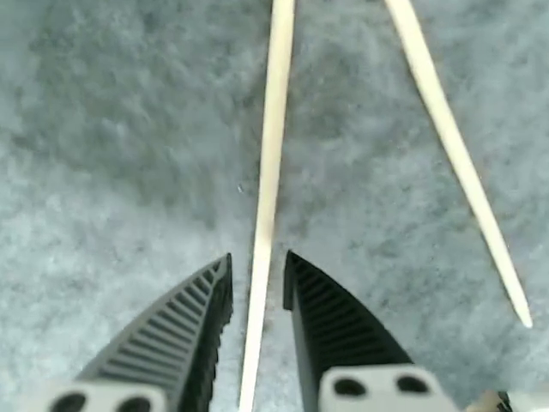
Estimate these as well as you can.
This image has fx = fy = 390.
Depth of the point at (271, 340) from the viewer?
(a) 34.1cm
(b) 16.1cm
b

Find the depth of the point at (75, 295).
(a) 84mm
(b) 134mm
b

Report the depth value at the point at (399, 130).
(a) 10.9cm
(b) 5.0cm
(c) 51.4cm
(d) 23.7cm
a

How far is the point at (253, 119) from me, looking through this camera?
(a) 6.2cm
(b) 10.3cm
b

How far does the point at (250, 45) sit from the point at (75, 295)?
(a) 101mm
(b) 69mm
a

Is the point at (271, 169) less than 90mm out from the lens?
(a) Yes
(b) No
b

